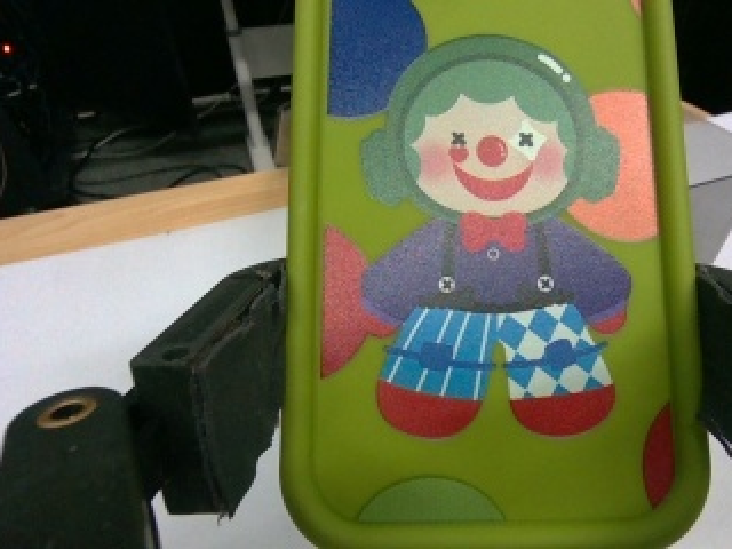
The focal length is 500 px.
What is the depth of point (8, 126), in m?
1.15
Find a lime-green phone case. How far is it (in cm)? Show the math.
Pixel: (492, 428)
Opposite edges: (289, 274), (691, 274)
Size in the image = 691 - 289 = 402 px
Physical size ≈ 7.2 cm
Distance from the camera = focal length · physical size / size in the image = 500 · 7.2 / 402 = 9.0 cm
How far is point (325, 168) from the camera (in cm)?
9.1
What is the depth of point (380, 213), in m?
0.09
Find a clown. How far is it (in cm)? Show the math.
Pixel: (490, 149)
Opposite edges: (494, 37), (494, 371)
Size in the image = 371 - 37 = 334 px
Physical size ≈ 6.3 cm
Distance from the camera = focal length · physical size / size in the image = 500 · 6.3 / 334 = 9.4 cm
